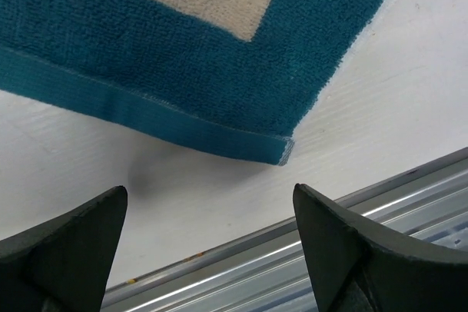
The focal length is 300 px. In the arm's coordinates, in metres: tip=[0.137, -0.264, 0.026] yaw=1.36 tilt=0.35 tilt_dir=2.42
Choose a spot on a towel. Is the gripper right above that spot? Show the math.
Towel: at (205, 52)
Going straight down, the gripper lands at: (206, 170)
Gap right in the picture: about 0.001 m
Gap up in the picture: about 0.064 m
Picture right, in the arm's axes = (cos(yaw), sin(yaw)) = (cos(1.36), sin(1.36)) = (0.209, 0.978)
Picture up, in the arm's axes = (-sin(yaw), cos(yaw)) = (-0.978, 0.209)
Move = gap right * picture right + gap up * picture up = 0.001 * (0.209, 0.978) + 0.064 * (-0.978, 0.209) = (-0.062, 0.014) m
Goal = tip + move = (0.137, -0.264) + (-0.062, 0.014) = (0.075, -0.250) m
Distance to move = sqrt((-0.062)^2 + 0.014^2) = 0.064 m
Lined up (within 0.02 m)? 0.064 >= 0.02, so no
